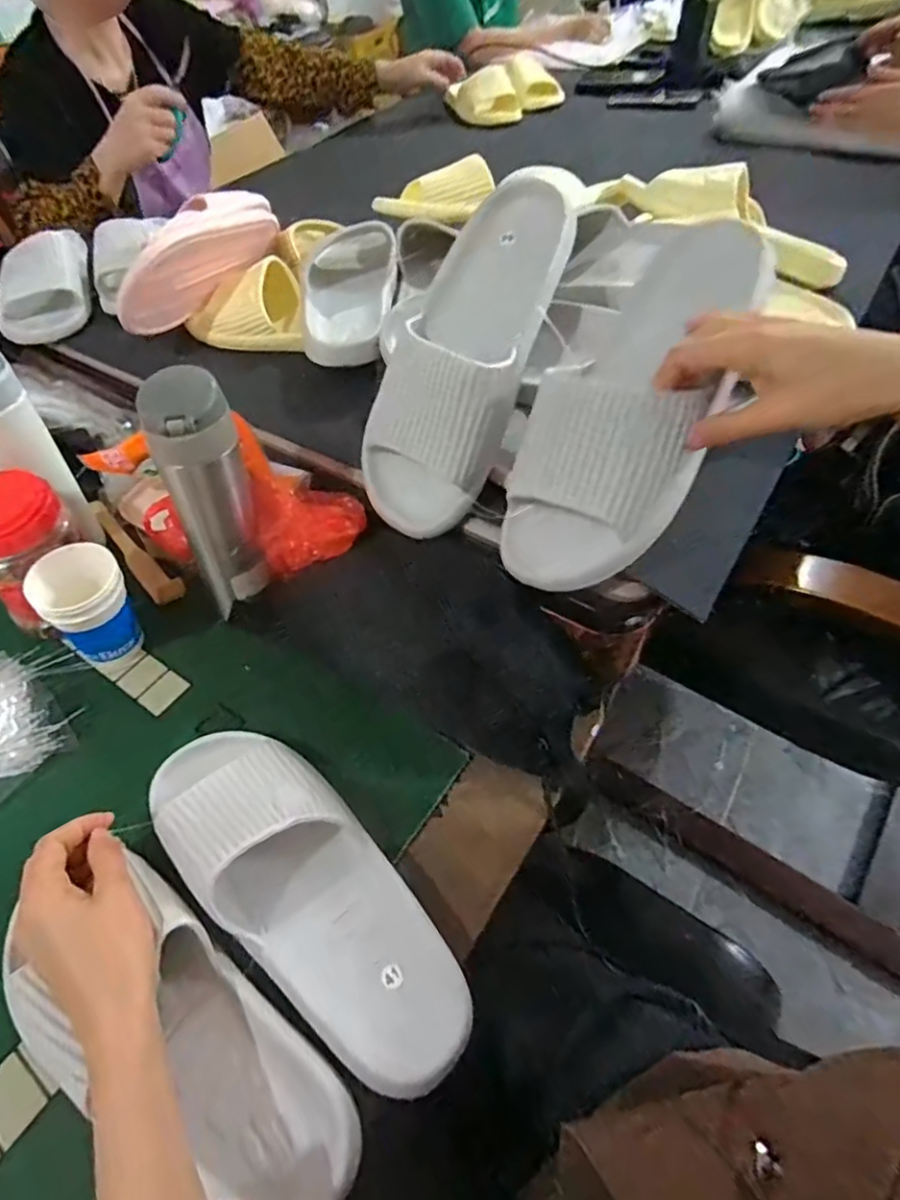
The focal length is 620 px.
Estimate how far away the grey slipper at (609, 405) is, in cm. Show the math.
Edge pixels: (705, 222), (550, 591)
Actual size across the view ≈ 28.1 cm
Size in pixels = √((705 − 550)² + (591 − 222)²) = 400 px
Distance = focal length × actual size / size in pixels = 620 × 28.1 / 400 = 43.6 cm
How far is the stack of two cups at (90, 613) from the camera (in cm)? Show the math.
Edge pixels: (49, 552), (135, 657)
Actual size across the view ≈ 11.7 cm
Size in pixels = √((135 − 49)² + (657 − 552)²) = 136 px
Distance = focal length × actual size / size in pixels = 620 × 11.7 / 136 = 53.3 cm
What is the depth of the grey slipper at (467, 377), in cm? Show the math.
Edge pixels: (527, 170), (398, 533)
Actual size across the view ≈ 30.3 cm
Size in pixels = √((527 − 398)² + (533 − 170)²) = 385 px
Distance = focal length × actual size / size in pixels = 620 × 30.3 / 385 = 48.8 cm
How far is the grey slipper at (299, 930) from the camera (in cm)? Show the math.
Edge pixels: (184, 745), (447, 1073)
Actual size across the view ≈ 26.3 cm
Size in pixels = √((447 − 184)² + (1073 − 745)²) = 420 px
Distance = focal length × actual size / size in pixels = 620 × 26.3 / 420 = 38.8 cm
